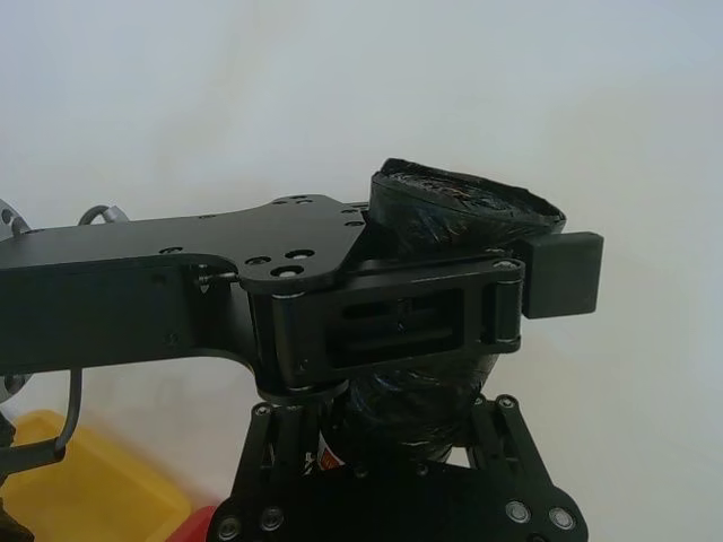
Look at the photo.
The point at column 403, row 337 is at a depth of 4 in.
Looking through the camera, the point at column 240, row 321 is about 4 in away.
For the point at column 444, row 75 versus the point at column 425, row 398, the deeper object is the point at column 444, row 75.
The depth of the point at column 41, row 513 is 14 in.
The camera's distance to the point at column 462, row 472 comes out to 4 in.
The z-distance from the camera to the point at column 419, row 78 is 10 in.
